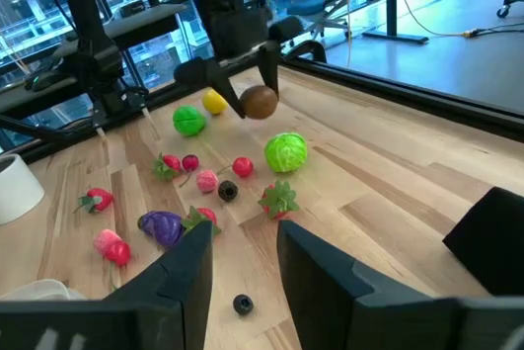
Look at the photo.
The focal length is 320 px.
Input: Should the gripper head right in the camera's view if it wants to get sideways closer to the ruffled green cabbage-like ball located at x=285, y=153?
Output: yes
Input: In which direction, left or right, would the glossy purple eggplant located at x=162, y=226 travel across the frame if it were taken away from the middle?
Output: left
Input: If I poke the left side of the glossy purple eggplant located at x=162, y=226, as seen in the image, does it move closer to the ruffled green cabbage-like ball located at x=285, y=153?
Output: yes
